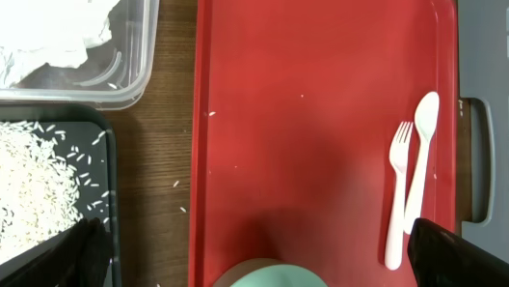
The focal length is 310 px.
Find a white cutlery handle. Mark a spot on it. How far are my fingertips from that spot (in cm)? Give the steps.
Where the fingertips would meet: at (256, 235), depth ≈ 9.5 cm
White cutlery handle: at (416, 189), depth ≈ 34.0 cm
Forward = object depth − fingertip depth = 34.0 − 9.5 = 24.5 cm
Right of the fingertips ≈ 17.3 cm
Down from the fingertips ≈ 3.8 cm
Distance = √(forward² + right² + down²) = √(24.5² + 17.3² + 3.8²) = 30.2 cm
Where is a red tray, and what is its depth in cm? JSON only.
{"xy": [327, 21], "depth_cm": 31.5}
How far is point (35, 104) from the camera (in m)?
0.22
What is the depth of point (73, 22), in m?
0.21
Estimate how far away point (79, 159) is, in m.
0.23
